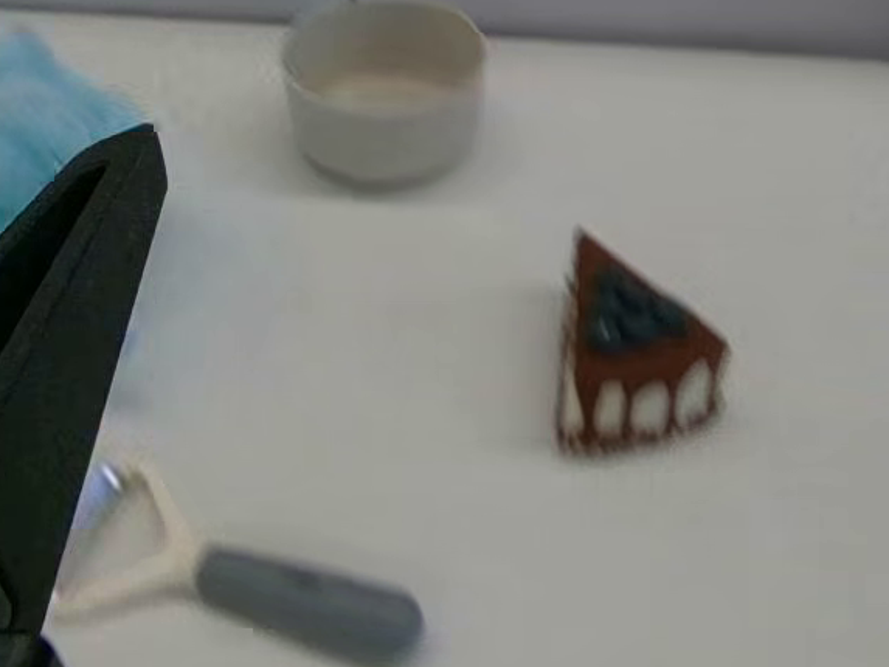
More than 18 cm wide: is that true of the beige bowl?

no

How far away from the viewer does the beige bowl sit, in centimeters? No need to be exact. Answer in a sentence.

Relative to the camera, the beige bowl sits at a depth of 60 cm.

